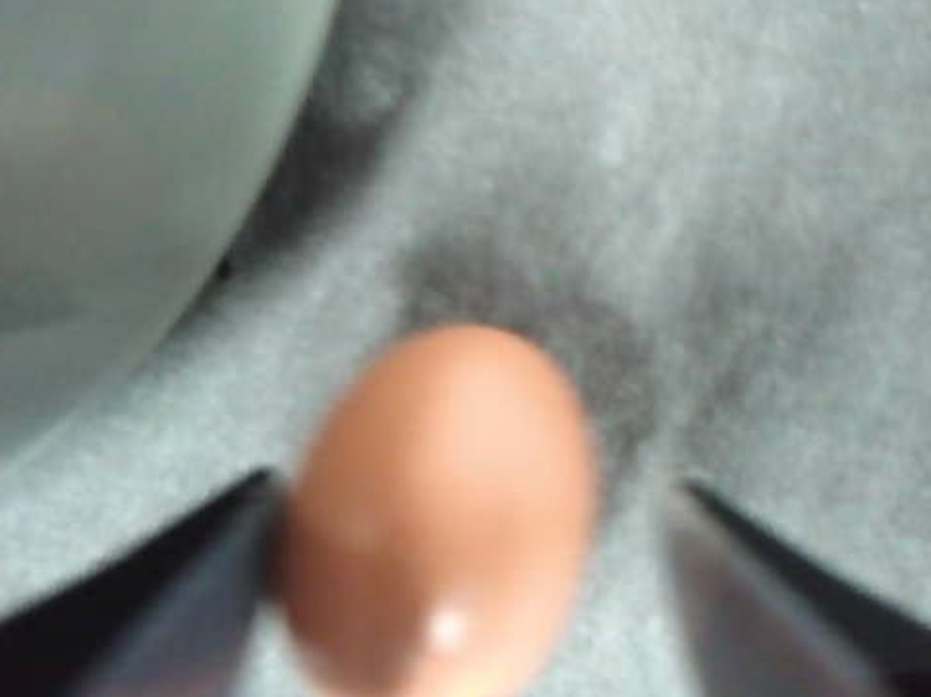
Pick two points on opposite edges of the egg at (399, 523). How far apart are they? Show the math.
Actual span: about 4.1 cm
Opposite edges: (291, 495), (581, 570)
Span in pixels = sqrt((581 - 291)^2 + (570 - 495)^2) = 300 px
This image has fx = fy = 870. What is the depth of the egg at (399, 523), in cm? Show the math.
Depth = focal length * actual span / span in pixels = 870 * 4.1 / 300 = 11.9 cm
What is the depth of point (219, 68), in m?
0.096
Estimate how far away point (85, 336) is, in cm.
10.4
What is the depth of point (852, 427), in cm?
13.8
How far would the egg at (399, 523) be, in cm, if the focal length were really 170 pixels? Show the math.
Depth = focal length * actual span / span in pixels = 170 * 4.1 / 300 = 2.3 cm
